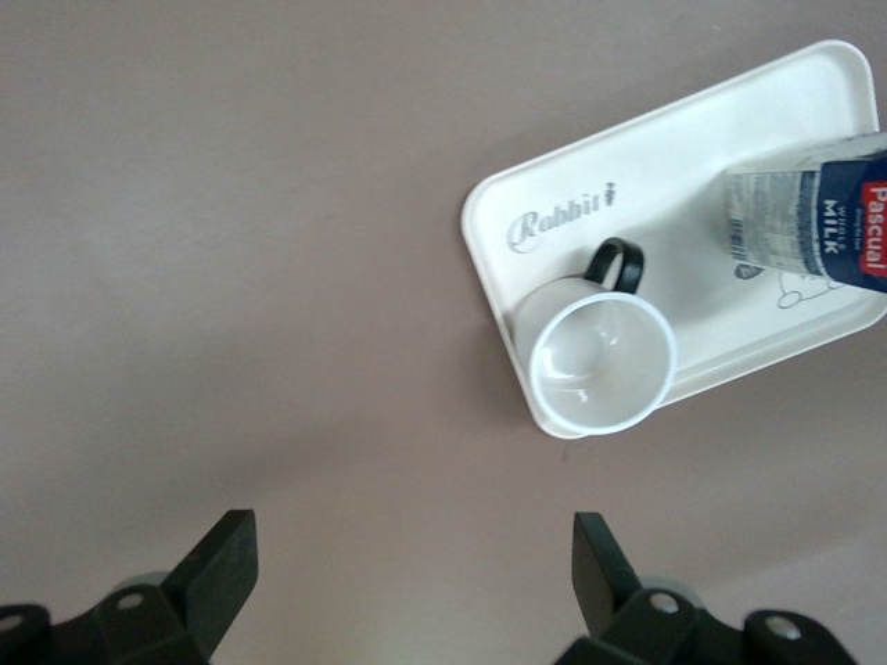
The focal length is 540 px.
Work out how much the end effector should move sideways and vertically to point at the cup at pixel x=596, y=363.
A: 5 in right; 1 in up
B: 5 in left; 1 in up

A

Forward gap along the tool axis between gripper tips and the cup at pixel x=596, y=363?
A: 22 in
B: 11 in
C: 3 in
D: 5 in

B

